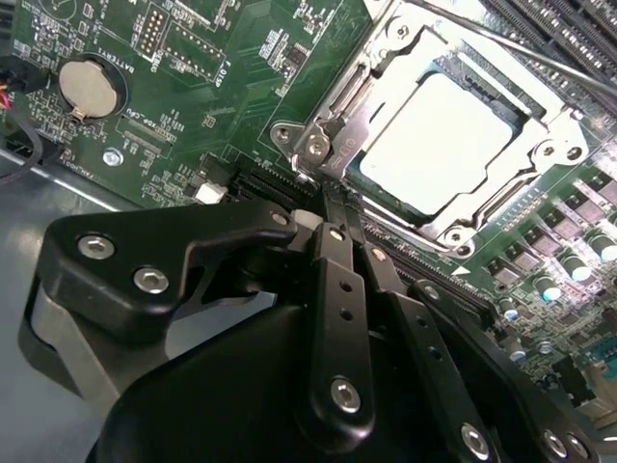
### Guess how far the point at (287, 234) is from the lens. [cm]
About 10.8 cm.

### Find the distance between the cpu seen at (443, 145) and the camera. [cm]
It's 13.5 cm away.

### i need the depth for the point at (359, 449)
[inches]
Its depth is about 2.4 in.

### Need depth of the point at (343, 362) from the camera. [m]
0.069 m from the camera.

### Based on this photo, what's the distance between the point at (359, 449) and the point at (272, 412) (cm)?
approx 1.5 cm

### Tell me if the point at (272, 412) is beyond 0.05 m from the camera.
Yes

